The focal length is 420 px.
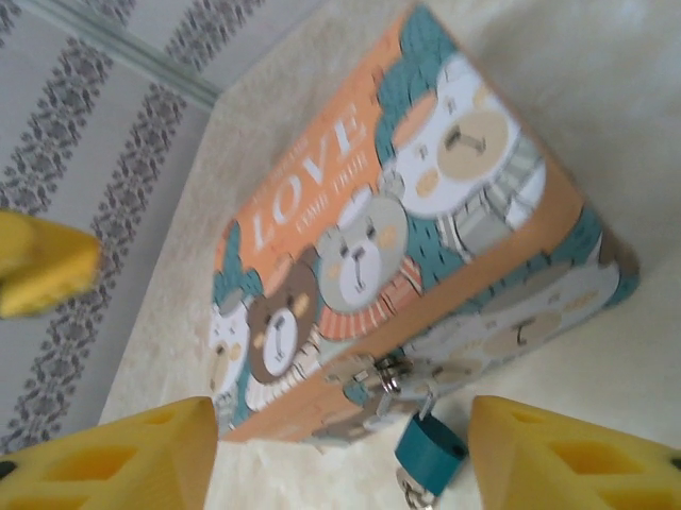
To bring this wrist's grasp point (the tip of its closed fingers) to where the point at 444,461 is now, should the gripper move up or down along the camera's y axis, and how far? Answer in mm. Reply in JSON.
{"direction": "down", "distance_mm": 40}

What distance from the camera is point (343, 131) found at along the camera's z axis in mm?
181

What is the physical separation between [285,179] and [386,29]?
8.21 inches

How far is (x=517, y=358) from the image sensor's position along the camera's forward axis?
6.43 inches

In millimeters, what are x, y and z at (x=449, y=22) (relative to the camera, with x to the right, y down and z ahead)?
(72, -157, 275)

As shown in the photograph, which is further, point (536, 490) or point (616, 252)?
point (616, 252)

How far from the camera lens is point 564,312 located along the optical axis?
5.56 inches

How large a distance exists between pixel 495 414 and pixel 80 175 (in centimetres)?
78.0

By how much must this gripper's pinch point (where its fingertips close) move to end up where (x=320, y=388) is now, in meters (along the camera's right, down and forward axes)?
(-0.008, 0.011, 0.058)

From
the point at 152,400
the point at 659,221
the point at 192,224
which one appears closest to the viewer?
the point at 659,221

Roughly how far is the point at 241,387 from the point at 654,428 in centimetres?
14.5

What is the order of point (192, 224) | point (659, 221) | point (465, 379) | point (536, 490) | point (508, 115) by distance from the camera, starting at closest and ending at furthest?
point (536, 490)
point (508, 115)
point (659, 221)
point (465, 379)
point (192, 224)

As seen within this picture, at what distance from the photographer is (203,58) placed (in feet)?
2.371

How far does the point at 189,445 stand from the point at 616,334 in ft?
0.447

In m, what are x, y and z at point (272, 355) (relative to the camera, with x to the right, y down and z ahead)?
(-0.027, 0.038, 0.164)

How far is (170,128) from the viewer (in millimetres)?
775

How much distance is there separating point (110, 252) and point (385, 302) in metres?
0.713

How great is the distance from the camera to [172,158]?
30.52 inches

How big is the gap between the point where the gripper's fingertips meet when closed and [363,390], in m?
0.069

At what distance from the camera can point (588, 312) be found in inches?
5.70

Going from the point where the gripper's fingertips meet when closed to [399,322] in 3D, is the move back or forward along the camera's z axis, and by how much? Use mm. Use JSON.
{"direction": "forward", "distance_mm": 31}

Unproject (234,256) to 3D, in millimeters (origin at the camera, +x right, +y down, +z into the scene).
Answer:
(-58, -2, 229)

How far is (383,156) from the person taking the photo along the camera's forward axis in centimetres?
15.1

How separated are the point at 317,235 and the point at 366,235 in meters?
0.031

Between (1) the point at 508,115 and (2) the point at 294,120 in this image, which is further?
(2) the point at 294,120

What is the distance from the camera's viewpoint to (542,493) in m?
0.063
